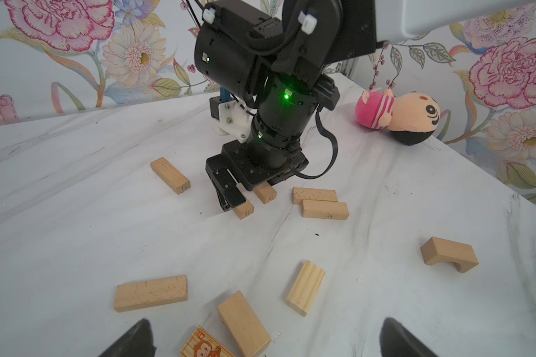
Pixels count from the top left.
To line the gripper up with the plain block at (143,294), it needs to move 14 centimeters to the left.
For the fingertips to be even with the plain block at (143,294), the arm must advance 13 centimeters.
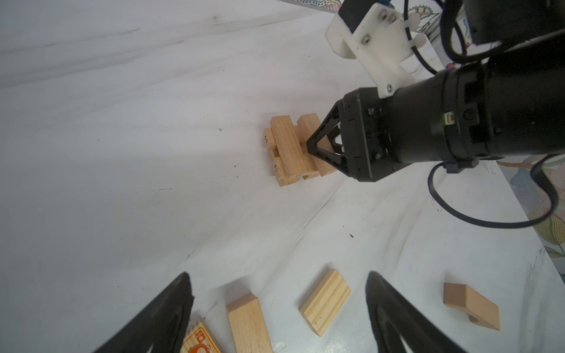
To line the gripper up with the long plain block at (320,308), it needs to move 5 centimeters to the right.
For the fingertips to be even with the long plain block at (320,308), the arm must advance 7 centimeters.
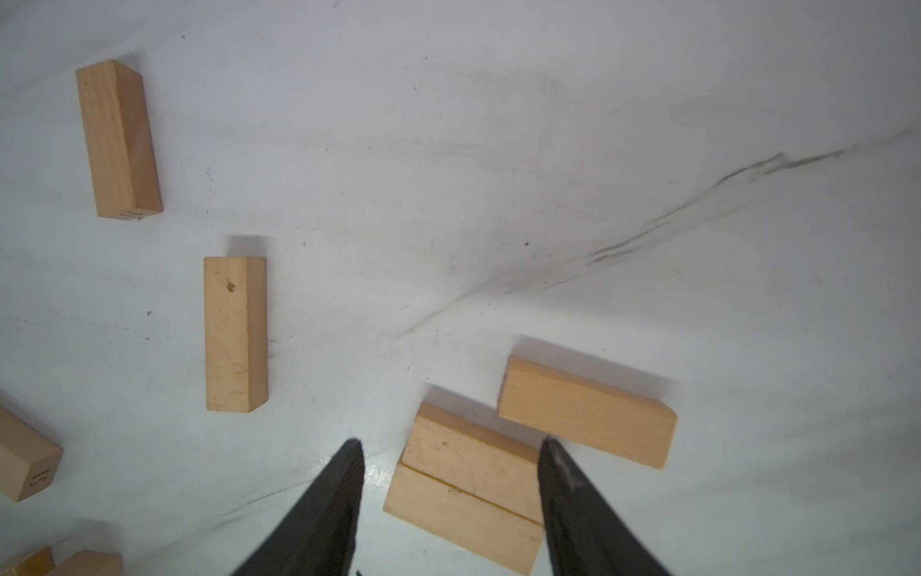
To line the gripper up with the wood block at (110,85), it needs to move 18 centimeters to the left.
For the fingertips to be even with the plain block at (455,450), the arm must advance 4 centimeters.
